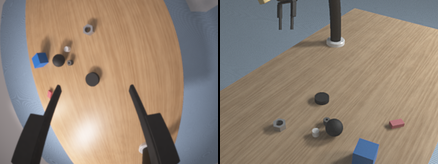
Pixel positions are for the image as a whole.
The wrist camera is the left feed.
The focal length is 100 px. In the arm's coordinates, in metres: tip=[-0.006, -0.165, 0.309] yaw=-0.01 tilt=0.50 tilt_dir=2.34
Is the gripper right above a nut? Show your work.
Nut: at (86, 28)
Spot straight below the gripper: (121, 65)
Offset right in the image ≈ -0.133 m
Offset up in the image ≈ 0.138 m
Image right, in the arm's axes = (cos(yaw), sin(yaw)) = (cos(-0.01), sin(-0.01)) = (1.000, -0.010)
Image up, in the arm's axes = (-sin(yaw), cos(yaw)) = (0.010, 1.000)
Move = offset right × image right + offset up × image up = -0.133 × (1.000, -0.010) + 0.138 × (0.010, 1.000) = (-0.132, 0.139) m
Goal = tip + move = (-0.006, -0.165) + (-0.132, 0.139) = (-0.138, -0.026) m
Length of the move = √((-0.132)² + 0.139²) = 0.192 m
Lined up (within 0.02 m)? 0.192 ≥ 0.02, so no
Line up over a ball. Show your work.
Ball: at (58, 60)
Spot straight below the gripper: (121, 65)
Offset right in the image ≈ -0.239 m
Offset up in the image ≈ 0.017 m
Image right, in the arm's axes = (cos(yaw), sin(yaw)) = (cos(-0.01), sin(-0.01)) = (1.000, -0.010)
Image up, in the arm's axes = (-sin(yaw), cos(yaw)) = (0.010, 1.000)
Move = offset right × image right + offset up × image up = -0.239 × (1.000, -0.010) + 0.017 × (0.010, 1.000) = (-0.239, 0.019) m
Goal = tip + move = (-0.006, -0.165) + (-0.239, 0.019) = (-0.245, -0.146) m
Length of the move = √((-0.239)² + 0.019²) = 0.240 m
Lined up before the move (within 0.02 m)? 0.240 ≥ 0.02, so no
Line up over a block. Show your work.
Block: at (40, 60)
Spot straight below the gripper: (121, 65)
Offset right in the image ≈ -0.362 m
Offset up in the image ≈ 0.020 m
Image right, in the arm's axes = (cos(yaw), sin(yaw)) = (cos(-0.01), sin(-0.01)) = (1.000, -0.010)
Image up, in the arm's axes = (-sin(yaw), cos(yaw)) = (0.010, 1.000)
Move = offset right × image right + offset up × image up = -0.362 × (1.000, -0.010) + 0.020 × (0.010, 1.000) = (-0.362, 0.024) m
Goal = tip + move = (-0.006, -0.165) + (-0.362, 0.024) = (-0.368, -0.141) m
Length of the move = √((-0.362)² + 0.024²) = 0.363 m
Lined up before the move (within 0.02 m)? 0.363 ≥ 0.02, so no
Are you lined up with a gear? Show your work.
Gear: at (70, 62)
Spot straight below the gripper: (121, 65)
Offset right in the image ≈ -0.203 m
Offset up in the image ≈ 0.005 m
Image right, in the arm's axes = (cos(yaw), sin(yaw)) = (cos(-0.01), sin(-0.01)) = (1.000, -0.010)
Image up, in the arm's axes = (-sin(yaw), cos(yaw)) = (0.010, 1.000)
Move = offset right × image right + offset up × image up = -0.203 × (1.000, -0.010) + 0.005 × (0.010, 1.000) = (-0.203, 0.007) m
Goal = tip + move = (-0.006, -0.165) + (-0.203, 0.007) = (-0.209, -0.158) m
Length of the move = √((-0.203)² + 0.007²) = 0.203 m
Lined up (within 0.02 m)? 0.203 ≥ 0.02, so no
